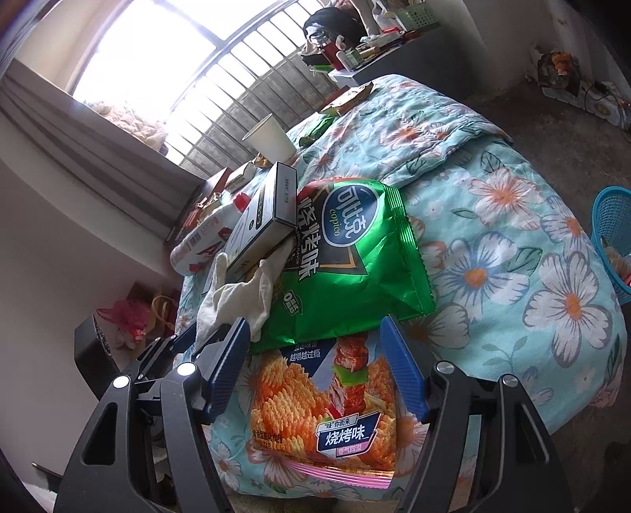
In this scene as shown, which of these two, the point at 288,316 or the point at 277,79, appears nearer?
the point at 288,316

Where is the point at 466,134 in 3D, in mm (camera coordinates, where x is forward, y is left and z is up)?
(183, -154, 126)

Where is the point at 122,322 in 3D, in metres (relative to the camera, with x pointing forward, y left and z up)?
(1.118, 1.168, -0.380)

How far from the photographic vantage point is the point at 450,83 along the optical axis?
79.2 cm

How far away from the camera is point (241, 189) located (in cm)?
50.0

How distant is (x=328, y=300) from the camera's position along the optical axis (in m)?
0.177

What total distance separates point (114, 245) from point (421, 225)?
1.457m

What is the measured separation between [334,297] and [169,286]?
1.457 meters

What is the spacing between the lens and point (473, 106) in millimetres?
800

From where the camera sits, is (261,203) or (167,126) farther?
(167,126)

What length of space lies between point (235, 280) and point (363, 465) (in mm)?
242

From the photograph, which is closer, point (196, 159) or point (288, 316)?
point (288, 316)

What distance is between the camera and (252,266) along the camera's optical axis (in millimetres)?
267

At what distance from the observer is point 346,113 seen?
353 mm

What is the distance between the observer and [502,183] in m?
0.152

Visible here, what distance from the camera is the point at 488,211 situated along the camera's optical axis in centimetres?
15.2

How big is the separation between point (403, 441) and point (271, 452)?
12.8 centimetres

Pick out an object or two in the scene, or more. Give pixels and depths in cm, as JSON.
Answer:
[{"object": "orange snack bag", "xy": [320, 414], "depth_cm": 15.3}]
